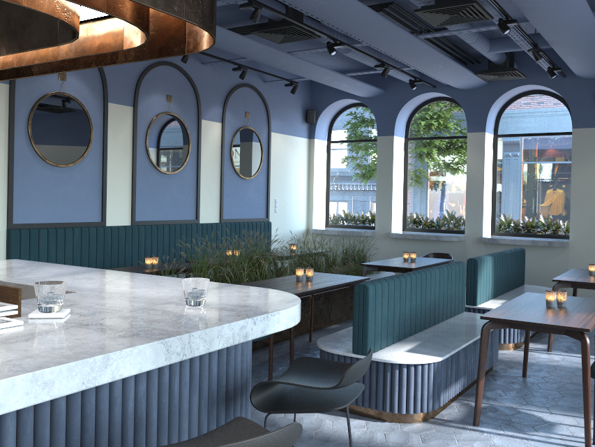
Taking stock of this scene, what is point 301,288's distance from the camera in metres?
5.40

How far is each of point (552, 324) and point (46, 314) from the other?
3168 mm

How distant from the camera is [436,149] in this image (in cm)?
1085

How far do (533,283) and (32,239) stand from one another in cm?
714

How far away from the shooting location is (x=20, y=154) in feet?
21.9

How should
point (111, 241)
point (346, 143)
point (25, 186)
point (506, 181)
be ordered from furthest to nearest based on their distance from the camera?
point (346, 143), point (506, 181), point (111, 241), point (25, 186)

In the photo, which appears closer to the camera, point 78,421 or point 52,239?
point 78,421

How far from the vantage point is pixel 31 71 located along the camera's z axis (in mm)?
3536

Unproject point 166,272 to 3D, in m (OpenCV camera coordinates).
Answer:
(-1.25, 0.46, 5.94)

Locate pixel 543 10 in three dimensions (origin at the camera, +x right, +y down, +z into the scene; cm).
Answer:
(234, -203, 581)

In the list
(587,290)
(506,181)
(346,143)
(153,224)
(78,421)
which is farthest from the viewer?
(346,143)

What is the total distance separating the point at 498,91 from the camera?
32.0 feet

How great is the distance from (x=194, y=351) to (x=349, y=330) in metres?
3.31

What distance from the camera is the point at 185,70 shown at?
8.76 meters

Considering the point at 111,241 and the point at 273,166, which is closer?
the point at 111,241

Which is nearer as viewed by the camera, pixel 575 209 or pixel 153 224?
pixel 153 224

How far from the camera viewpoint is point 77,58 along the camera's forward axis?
3318 millimetres

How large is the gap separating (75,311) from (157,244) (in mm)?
6166

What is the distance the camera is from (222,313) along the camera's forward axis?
231 cm

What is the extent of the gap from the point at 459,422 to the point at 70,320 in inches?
123

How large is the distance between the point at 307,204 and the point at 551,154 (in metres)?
4.36

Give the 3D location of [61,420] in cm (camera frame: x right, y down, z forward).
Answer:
(-70, 58, 184)

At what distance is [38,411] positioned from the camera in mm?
1787
